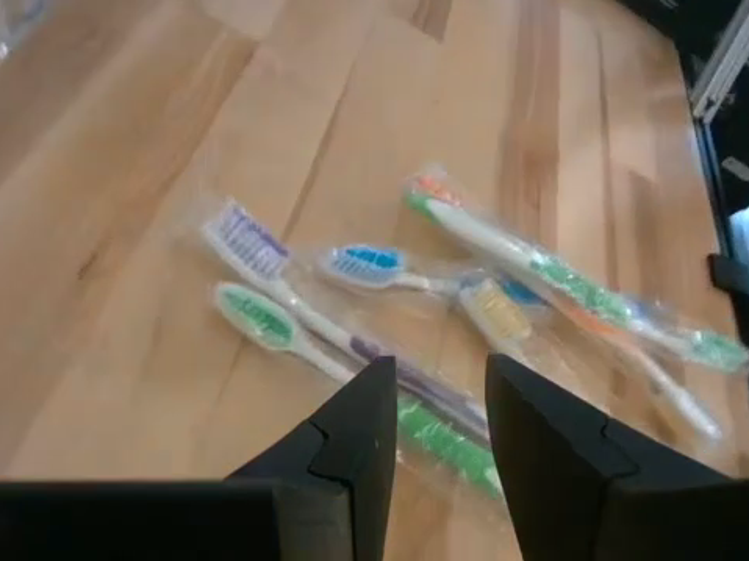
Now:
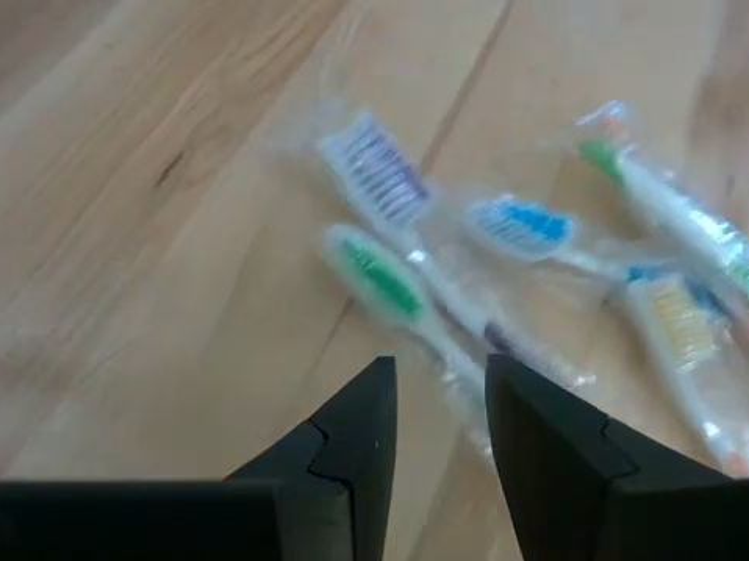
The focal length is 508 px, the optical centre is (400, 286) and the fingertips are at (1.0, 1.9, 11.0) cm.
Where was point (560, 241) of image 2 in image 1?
[396, 269]
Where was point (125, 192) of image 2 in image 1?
[55, 288]
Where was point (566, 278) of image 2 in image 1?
[410, 296]
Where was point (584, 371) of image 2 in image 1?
[439, 362]
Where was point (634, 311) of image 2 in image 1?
[468, 311]
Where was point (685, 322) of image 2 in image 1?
[504, 312]
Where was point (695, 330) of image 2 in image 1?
[513, 316]
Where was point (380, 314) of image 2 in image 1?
[266, 343]
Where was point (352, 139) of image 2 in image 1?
[224, 221]
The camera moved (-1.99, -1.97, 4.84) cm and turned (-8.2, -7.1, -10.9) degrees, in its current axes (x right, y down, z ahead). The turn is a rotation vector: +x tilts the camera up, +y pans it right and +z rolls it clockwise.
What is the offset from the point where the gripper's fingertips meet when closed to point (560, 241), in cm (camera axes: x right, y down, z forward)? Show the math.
In image 1: (396, 269)
Lens distortion: small
Corrected for the turn = (396, 269) rotated by (8.2, 7.1, 10.9) degrees = (470, 201)
Shift in x = 470 − 560 = -90 px
Pixels from centre = 470 − 400 = 70 px
Depth = (focal length × move right − pixels from centre × move ahead) / shift = (508 × (-1.99) − 70 × 4.84) / (-90) = (-1010.92 − 338.8) / (-90) = -1349.72 / (-90) = 15.0 cm
Right of the camera = (x − centre x) × depth / focal length = (560 − 400) × 15.0 / 508 = 4.7 cm
Down from the camera = (y − centre y) × depth / focal length = (241 − 286) × 15.0 / 508 = -1.3 cm
Offset = (right, down, depth) − fingertips = (4.7, -1.3, 15.0) − (1.0, 1.9, 11.0) = (3.7, -3.2, 4.0) cm
If I closed now, would that point be between the fingertips? no
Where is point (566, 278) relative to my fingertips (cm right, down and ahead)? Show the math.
In image 1: (410, 296)
Lens distortion: small
Corrected for the turn = (410, 296) rotated by (8.2, 7.1, 10.9) degrees = (478, 231)
Shift in x = 478 − 566 = -88 px
Pixels from centre = 478 − 400 = 78 px
Depth = (focal length × move right − pixels from centre × move ahead) / shift = (508 × (-1.99) − 78 × 4.84) / (-88) = (-1010.92 − 377.52) / (-88) = -1388.44 / (-88) = 15.8 cm
Right of the camera = (x − centre x) × depth / focal length = (566 − 400) × 15.8 / 508 = 5.2 cm
Down from the camera = (y − centre y) × depth / focal length = (278 − 286) × 15.8 / 508 = -0.2 cm
Offset = (right, down, depth) − fingertips = (5.2, -0.2, 15.8) − (1.0, 1.9, 11.0) = (4.2, -2.1, 4.8) cm
If I closed now, would that point be between the fingertips? no
